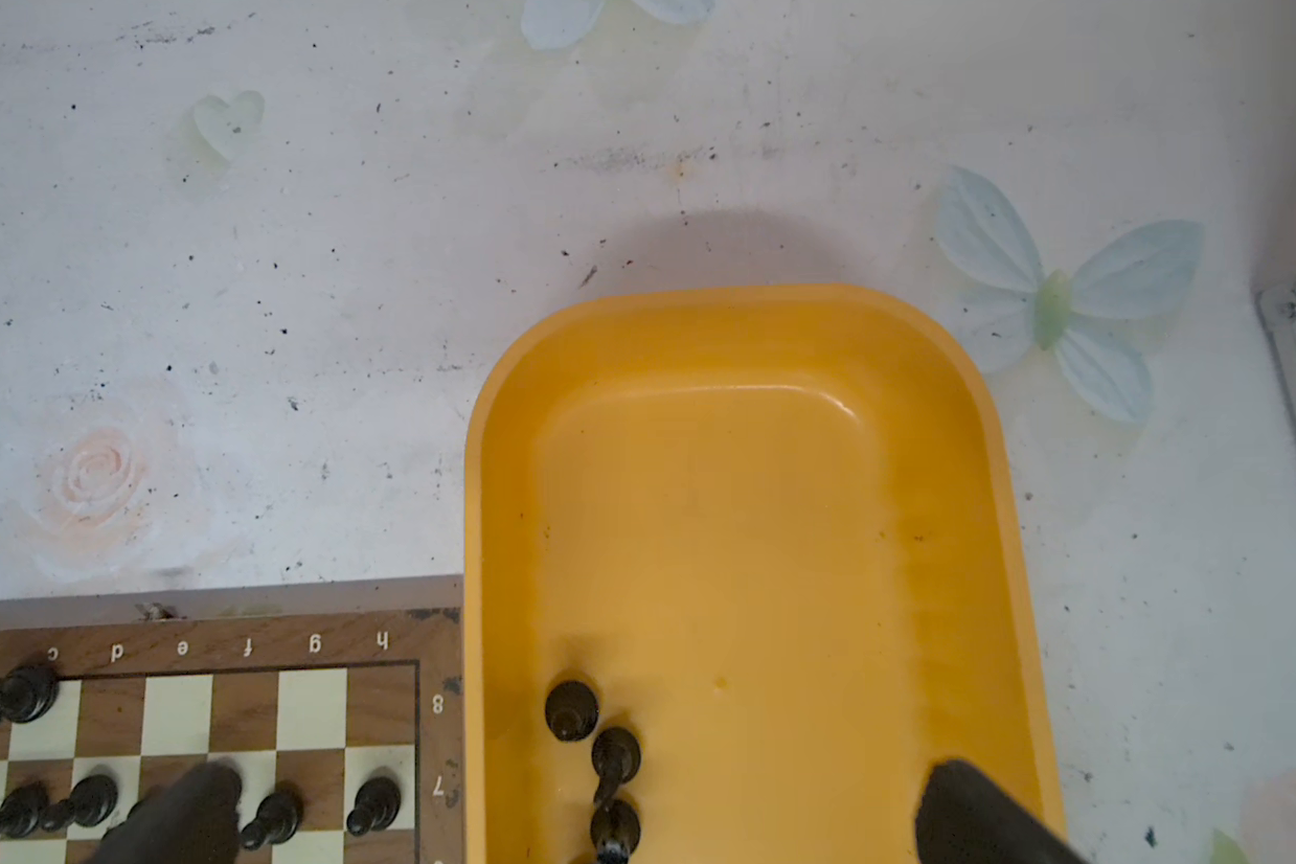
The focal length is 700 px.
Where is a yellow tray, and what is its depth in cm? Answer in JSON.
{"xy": [745, 518], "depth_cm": 27.0}
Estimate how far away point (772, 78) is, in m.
0.312
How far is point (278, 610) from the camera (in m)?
0.279
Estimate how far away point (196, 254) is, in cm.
31.2
